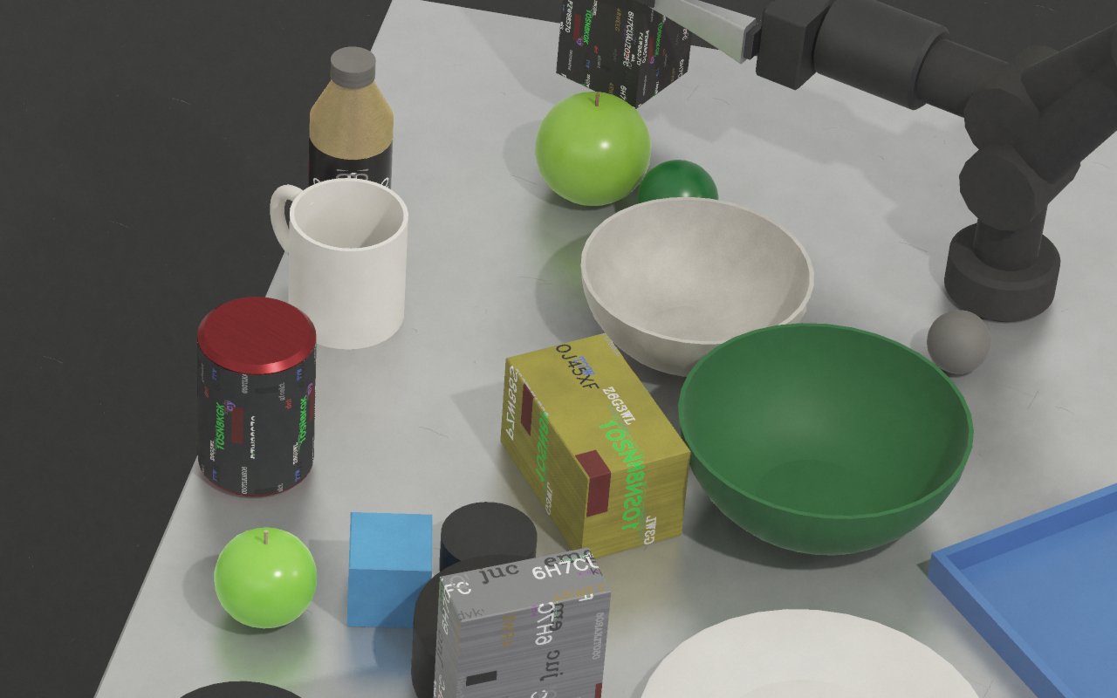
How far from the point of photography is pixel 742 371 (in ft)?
7.632

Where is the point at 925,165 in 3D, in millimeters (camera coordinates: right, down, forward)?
(265, -132, 2591)

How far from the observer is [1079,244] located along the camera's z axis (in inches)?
99.61

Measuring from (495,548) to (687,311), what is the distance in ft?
0.979

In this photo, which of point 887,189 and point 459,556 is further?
point 887,189

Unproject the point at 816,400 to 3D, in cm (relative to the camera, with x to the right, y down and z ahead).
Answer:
(16.8, 3.3, 234.4)

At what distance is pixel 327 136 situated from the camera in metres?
2.398

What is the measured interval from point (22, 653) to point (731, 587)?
3.583ft

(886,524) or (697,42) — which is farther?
(697,42)

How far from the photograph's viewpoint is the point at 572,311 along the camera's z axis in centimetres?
244.0

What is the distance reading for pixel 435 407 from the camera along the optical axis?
2356 millimetres

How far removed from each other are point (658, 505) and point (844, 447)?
0.157 m

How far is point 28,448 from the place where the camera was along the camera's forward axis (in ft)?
11.040

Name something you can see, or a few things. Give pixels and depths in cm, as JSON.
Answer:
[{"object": "mug", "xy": [345, 258], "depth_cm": 234.6}, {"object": "ball", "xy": [958, 341], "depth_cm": 238.5}]

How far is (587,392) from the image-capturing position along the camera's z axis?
2.266 metres

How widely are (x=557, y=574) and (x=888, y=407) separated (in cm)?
40.9

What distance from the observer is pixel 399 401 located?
2358mm

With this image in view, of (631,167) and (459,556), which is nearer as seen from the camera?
(459,556)
